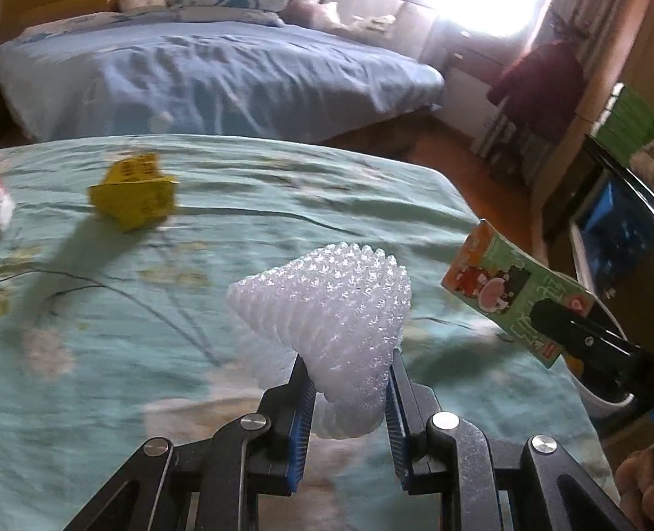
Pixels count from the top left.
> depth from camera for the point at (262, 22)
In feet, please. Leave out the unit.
4.5
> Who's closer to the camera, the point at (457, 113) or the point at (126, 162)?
point at (126, 162)
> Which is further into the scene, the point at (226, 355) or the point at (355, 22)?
point at (355, 22)
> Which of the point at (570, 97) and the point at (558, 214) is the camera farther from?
point at (570, 97)
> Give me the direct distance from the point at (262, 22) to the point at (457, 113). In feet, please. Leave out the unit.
5.5
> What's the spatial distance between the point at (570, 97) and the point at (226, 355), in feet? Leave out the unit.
7.8
